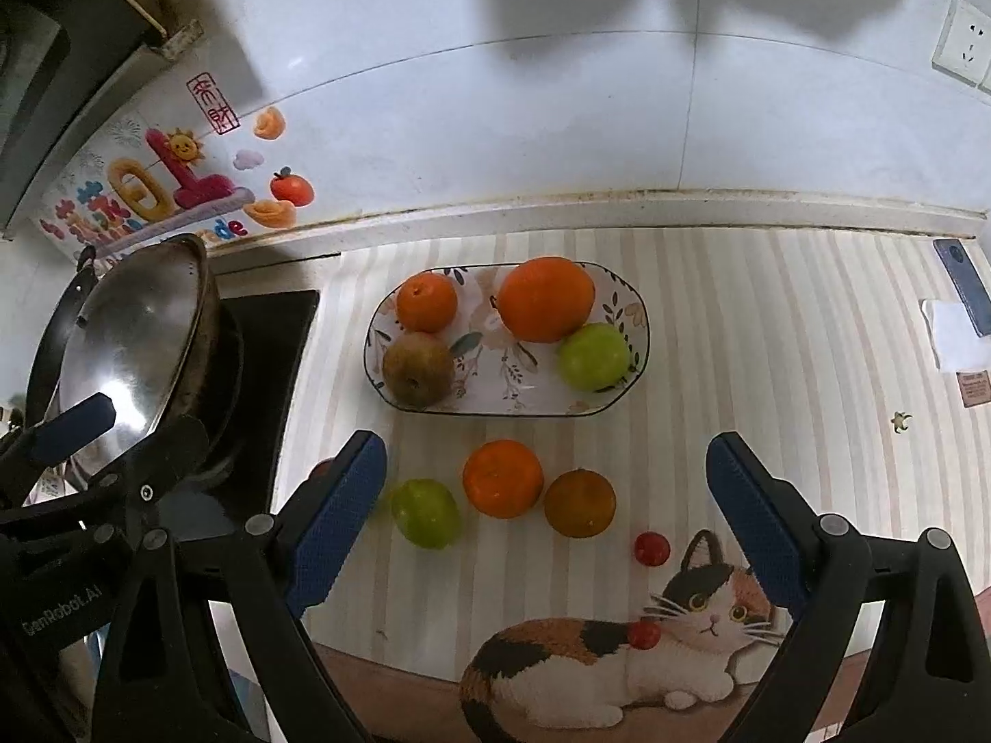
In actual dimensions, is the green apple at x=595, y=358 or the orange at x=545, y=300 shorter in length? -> the green apple
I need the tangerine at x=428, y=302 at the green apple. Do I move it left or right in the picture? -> right
